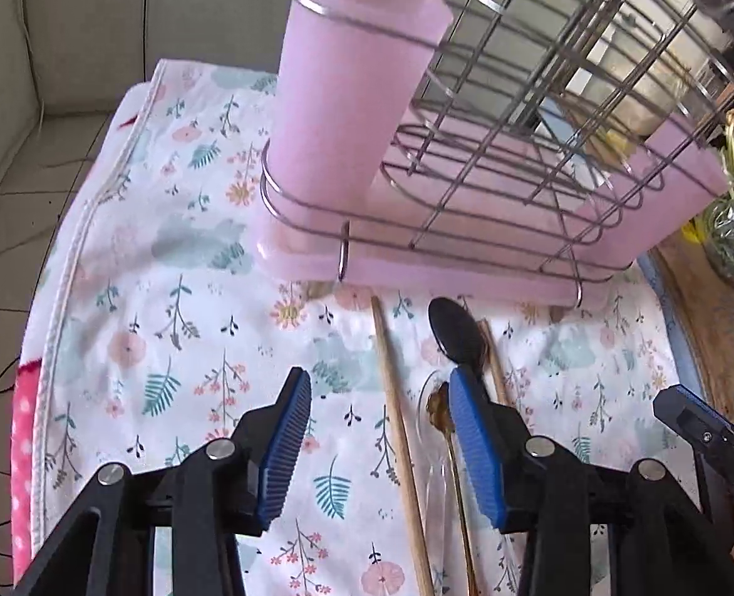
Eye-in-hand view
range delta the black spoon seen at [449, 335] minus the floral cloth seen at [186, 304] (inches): 1.3
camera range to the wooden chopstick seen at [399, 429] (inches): 7.8
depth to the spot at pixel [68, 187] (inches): 27.9
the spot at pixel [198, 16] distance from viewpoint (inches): 26.5
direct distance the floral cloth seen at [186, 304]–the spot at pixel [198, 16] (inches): 34.3
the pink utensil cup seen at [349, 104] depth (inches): 5.1
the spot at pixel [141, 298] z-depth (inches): 7.6
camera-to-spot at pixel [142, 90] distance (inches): 10.1
